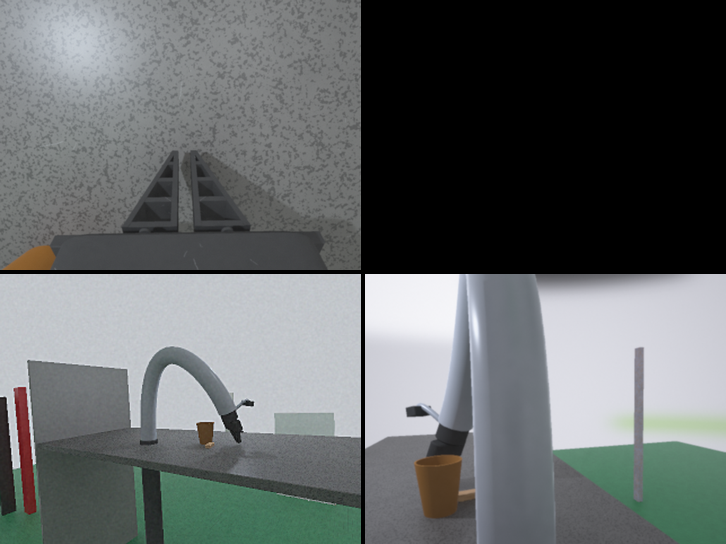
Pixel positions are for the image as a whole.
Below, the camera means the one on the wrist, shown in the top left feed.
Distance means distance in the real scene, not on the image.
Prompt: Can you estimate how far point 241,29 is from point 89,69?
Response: 4.1 inches

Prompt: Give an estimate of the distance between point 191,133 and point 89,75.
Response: 3.2 inches

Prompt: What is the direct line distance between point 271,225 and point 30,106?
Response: 7.6 inches

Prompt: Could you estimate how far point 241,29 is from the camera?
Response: 5.9 inches

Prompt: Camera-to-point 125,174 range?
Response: 6.8 inches

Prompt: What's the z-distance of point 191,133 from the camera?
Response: 6.5 inches

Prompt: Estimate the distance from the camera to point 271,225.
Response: 6.8 inches

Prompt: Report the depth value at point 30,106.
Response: 6.6 inches

